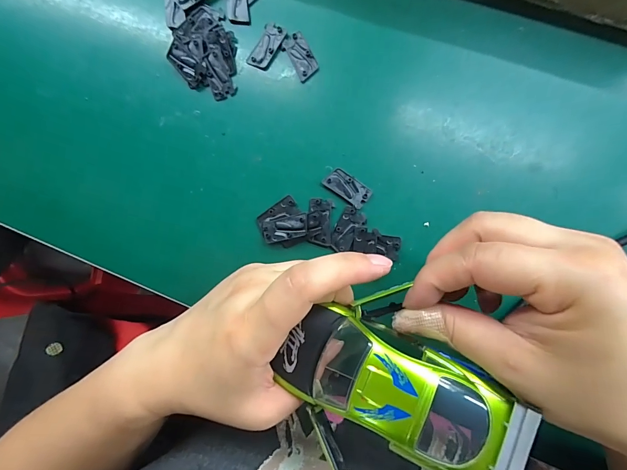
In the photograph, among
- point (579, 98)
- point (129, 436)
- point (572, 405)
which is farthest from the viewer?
point (579, 98)

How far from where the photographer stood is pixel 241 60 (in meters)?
0.251

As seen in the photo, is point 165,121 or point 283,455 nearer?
point 283,455

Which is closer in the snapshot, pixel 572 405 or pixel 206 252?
pixel 572 405

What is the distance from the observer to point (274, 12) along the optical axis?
248mm

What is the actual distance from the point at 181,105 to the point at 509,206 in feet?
0.821

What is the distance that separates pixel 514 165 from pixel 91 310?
0.601 metres

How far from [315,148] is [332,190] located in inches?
1.36

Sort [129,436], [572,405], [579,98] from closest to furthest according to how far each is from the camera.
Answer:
[572,405], [129,436], [579,98]

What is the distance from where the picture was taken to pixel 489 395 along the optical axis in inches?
5.85

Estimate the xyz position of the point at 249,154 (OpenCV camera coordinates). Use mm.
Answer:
(-48, -61, 254)

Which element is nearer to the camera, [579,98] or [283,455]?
[283,455]

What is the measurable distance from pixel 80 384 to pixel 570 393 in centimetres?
27.0

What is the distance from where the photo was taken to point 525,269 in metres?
0.127

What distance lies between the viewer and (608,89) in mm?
228

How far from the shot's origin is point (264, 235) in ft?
0.820

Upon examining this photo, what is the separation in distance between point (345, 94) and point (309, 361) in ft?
0.605

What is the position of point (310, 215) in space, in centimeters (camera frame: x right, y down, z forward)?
(-0.2, -1.4, 24.5)

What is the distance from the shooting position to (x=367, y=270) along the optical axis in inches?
5.82

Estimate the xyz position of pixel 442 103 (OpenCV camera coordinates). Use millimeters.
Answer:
(91, -93, 238)

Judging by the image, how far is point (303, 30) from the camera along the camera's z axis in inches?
9.69

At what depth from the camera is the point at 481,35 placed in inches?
9.31

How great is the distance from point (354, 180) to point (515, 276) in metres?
0.138
